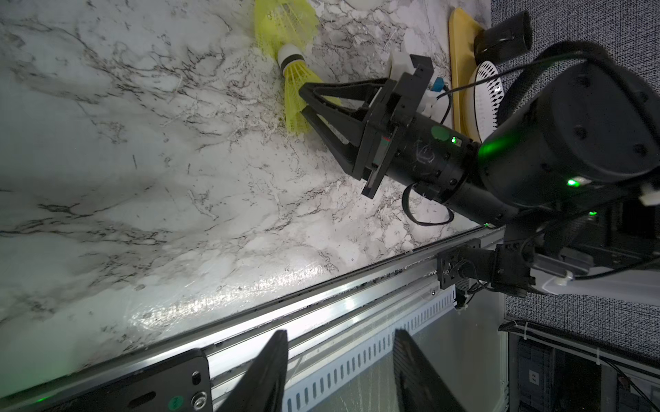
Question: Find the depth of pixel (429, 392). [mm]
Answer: 62 millimetres

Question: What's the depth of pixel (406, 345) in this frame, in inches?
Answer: 3.2 inches

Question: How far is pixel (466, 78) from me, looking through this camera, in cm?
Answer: 52.6 centimetres

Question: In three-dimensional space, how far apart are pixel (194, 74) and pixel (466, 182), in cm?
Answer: 23.8 centimetres

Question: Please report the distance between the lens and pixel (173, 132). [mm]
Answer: 190 millimetres

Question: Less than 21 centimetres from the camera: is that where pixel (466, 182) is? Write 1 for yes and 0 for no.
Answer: 1

